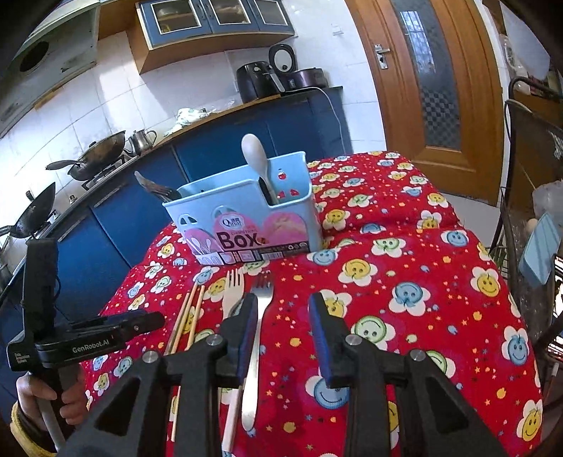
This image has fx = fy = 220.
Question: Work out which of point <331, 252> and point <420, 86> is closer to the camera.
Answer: Point <331, 252>

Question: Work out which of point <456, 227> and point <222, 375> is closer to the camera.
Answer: Point <222, 375>

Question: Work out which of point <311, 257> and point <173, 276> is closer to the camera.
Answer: Point <311, 257>

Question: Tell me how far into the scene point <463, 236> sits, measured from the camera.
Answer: 18.9 cm

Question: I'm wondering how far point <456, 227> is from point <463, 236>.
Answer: 6.4 cm

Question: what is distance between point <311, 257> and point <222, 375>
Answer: 19.5 cm

